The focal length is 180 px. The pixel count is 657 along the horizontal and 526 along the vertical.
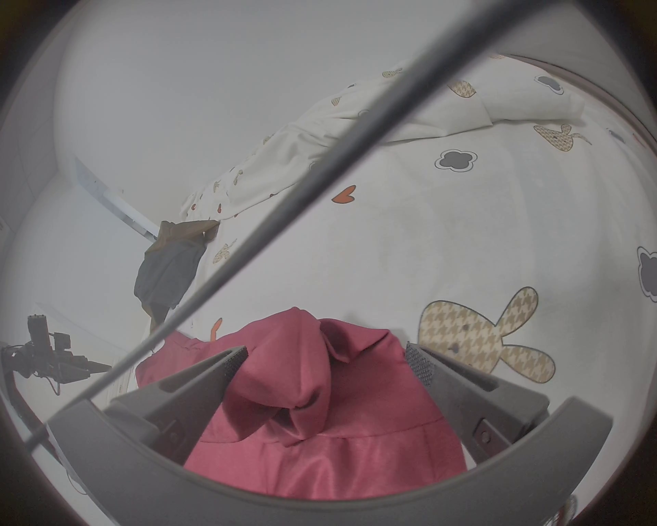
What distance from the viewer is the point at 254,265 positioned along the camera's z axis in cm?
26.1

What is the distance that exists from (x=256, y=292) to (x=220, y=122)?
0.975 meters

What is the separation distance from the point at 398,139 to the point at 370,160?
52mm

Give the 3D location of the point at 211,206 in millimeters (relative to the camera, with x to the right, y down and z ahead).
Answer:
(-550, -272, 727)

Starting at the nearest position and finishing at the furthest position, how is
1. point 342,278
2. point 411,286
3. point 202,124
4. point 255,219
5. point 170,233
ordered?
point 411,286 → point 342,278 → point 255,219 → point 170,233 → point 202,124

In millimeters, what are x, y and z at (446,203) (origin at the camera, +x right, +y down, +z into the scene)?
(103, -52, 133)

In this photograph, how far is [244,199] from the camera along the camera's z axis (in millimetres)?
476

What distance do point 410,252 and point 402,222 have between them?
0.034 metres

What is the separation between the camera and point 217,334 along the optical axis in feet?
0.735

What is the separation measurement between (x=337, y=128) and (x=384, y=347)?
1.033 ft

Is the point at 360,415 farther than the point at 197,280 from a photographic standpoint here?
No

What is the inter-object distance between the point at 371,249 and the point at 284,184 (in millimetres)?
300

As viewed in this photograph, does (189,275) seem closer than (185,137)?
Yes

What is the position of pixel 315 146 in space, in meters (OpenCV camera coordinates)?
(-0.024, -0.219, 0.296)

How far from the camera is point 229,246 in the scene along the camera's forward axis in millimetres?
383

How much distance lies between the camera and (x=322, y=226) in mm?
212

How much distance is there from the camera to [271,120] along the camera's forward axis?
655 mm

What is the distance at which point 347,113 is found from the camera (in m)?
0.237

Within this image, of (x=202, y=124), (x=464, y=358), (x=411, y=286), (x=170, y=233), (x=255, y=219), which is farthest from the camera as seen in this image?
(x=202, y=124)

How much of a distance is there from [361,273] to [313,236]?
0.298 ft

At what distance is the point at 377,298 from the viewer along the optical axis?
0.127m

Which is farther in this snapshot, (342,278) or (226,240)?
(226,240)

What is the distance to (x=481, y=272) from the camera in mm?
93
